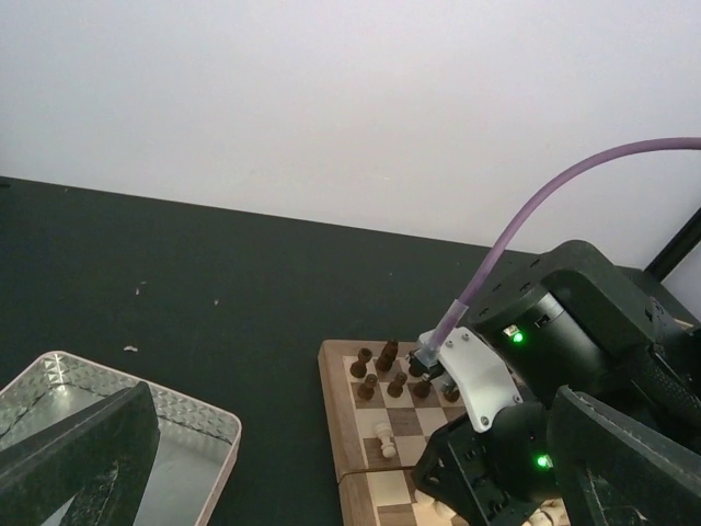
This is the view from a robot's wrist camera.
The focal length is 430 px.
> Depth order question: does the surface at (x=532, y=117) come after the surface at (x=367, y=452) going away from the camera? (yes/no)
Yes
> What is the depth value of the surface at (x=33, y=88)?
53.0 cm
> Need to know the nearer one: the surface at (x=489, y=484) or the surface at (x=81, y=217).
The surface at (x=489, y=484)
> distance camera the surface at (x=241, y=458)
36.5 cm
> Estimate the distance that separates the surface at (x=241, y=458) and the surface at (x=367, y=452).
10.8 cm
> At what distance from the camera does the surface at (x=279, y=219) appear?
65.7 cm
